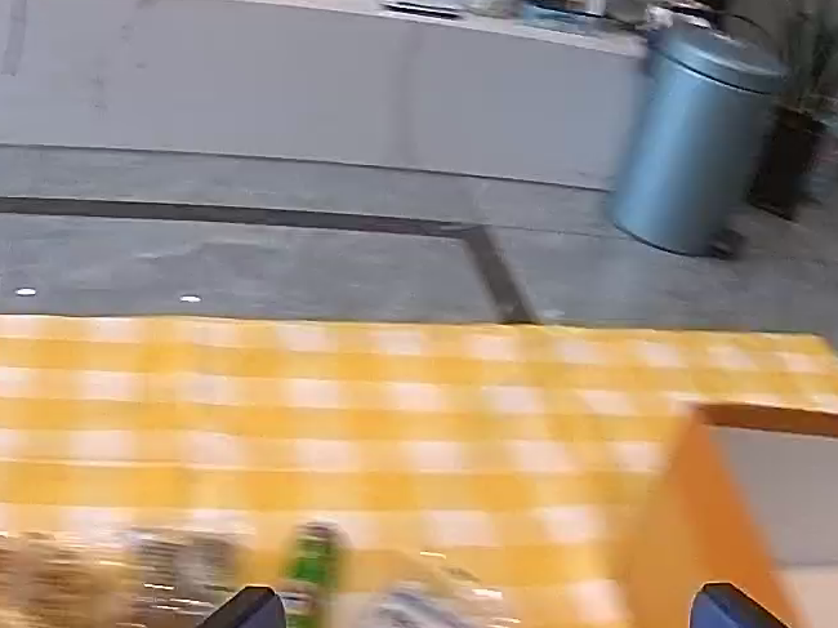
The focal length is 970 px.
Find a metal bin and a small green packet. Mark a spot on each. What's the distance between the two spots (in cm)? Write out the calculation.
Metal bin: pixel (695, 134), depth ≈ 164.0 cm
Small green packet: pixel (312, 584), depth ≈ 42.1 cm
Gap in the image plane ≈ 68.2 cm
Depth gap = 164.0 - 42.1 = 121.9 cm
Total distance = √(gap in the image plane² + depth gap²) = √(68.2² + 121.9²) = 139.7 cm
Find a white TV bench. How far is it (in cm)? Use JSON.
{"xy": [96, 54], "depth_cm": 145.8}
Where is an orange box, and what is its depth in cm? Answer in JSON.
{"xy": [674, 544], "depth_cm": 43.6}
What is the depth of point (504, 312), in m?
1.448
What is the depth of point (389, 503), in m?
0.501
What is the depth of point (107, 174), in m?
1.514
